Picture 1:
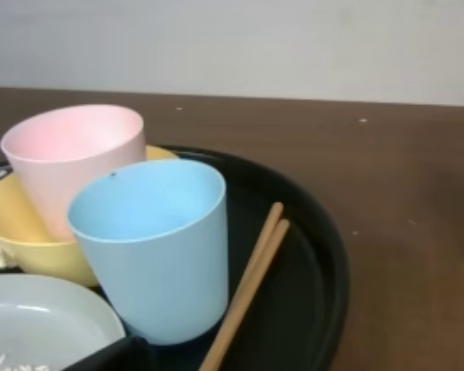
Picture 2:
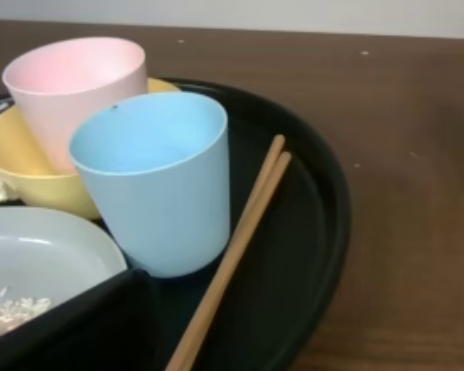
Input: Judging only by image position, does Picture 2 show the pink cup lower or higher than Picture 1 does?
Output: Higher
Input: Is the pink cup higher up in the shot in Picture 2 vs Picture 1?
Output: Yes
